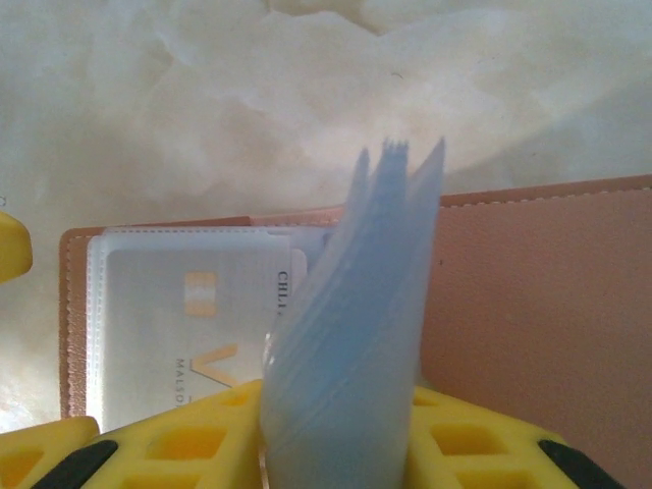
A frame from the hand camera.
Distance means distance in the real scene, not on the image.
<question>The point at (440, 65) and the point at (201, 140): distance?</question>
<answer>7.1 cm</answer>
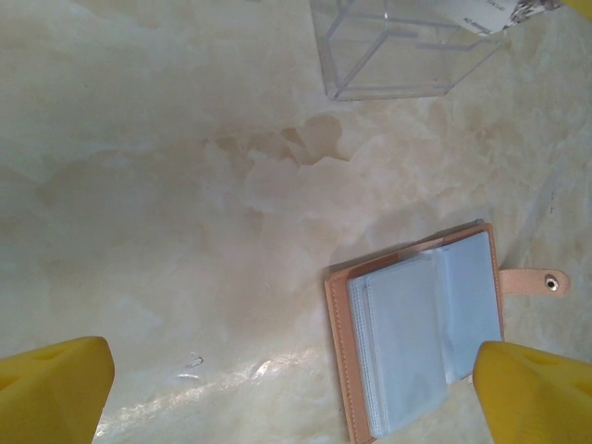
<question>The point at (136, 235) and the point at (522, 51): distance?</question>
<answer>34.6 cm</answer>
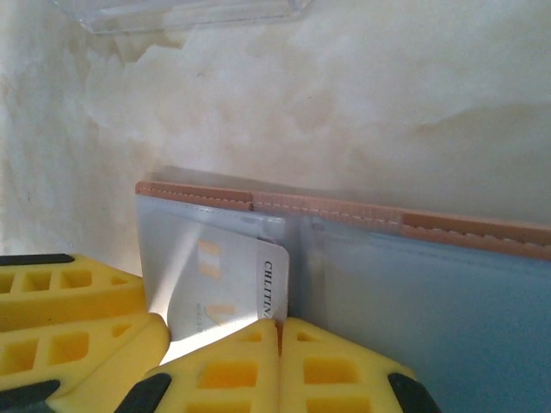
<question>The point at (46, 30) and the point at (492, 22): distance?</question>
<answer>19.0 cm</answer>
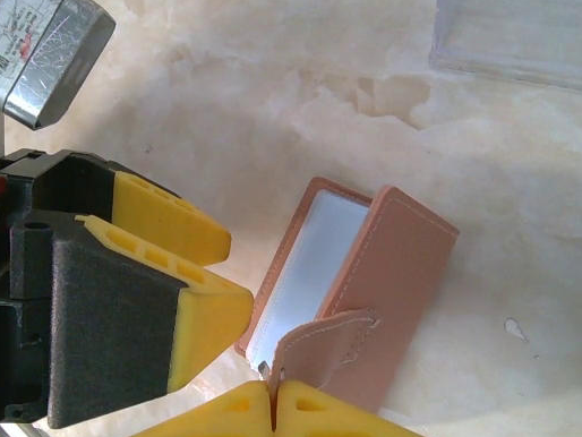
<question>The point at (489, 230) and the point at (394, 68): distance?</question>
<answer>9.9 cm</answer>
